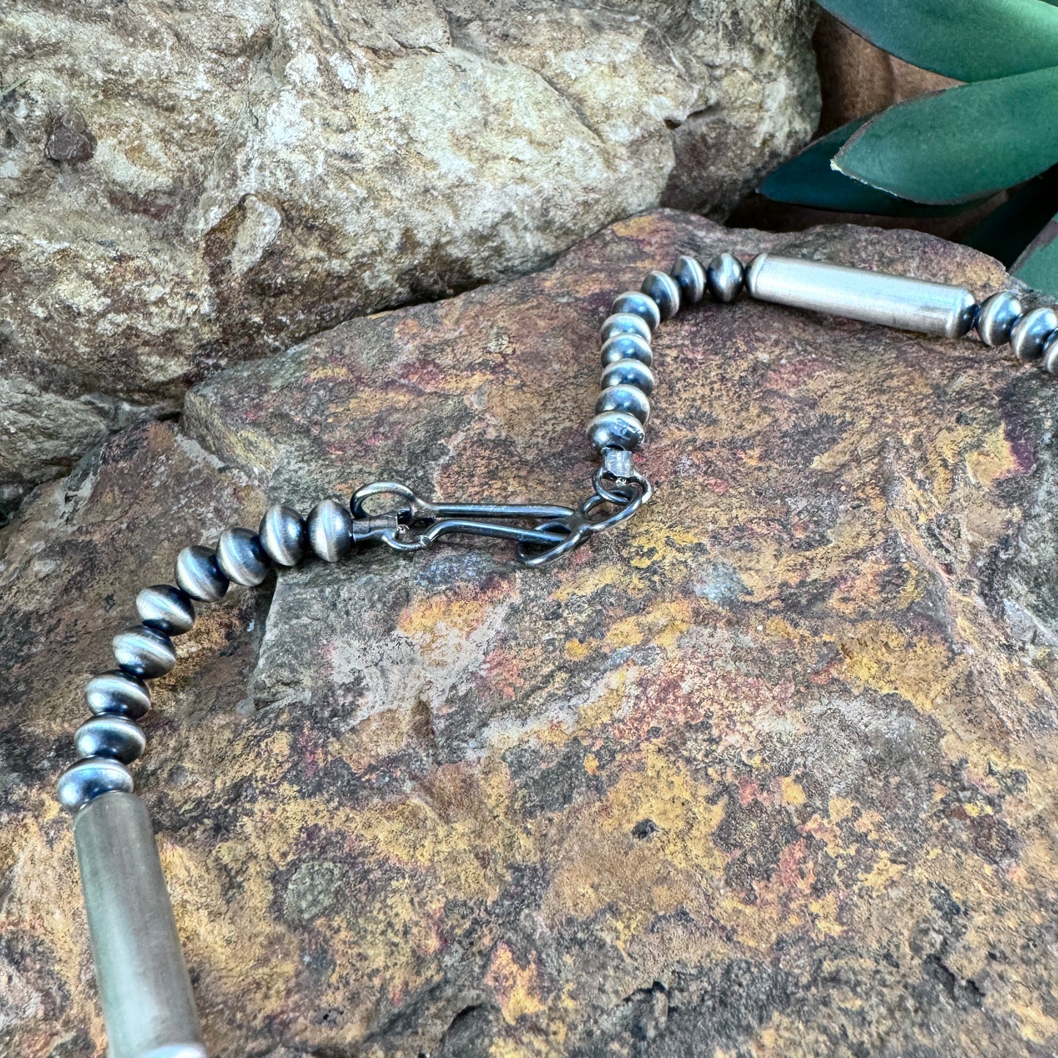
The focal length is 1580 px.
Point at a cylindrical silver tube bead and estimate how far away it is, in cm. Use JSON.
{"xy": [862, 294], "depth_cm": 16.8}
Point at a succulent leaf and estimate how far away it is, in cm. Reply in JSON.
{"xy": [836, 185], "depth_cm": 18.9}
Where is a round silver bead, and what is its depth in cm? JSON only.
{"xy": [92, 781], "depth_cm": 13.3}
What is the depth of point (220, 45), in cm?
15.9
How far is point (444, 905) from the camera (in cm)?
13.0
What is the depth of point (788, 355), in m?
0.169
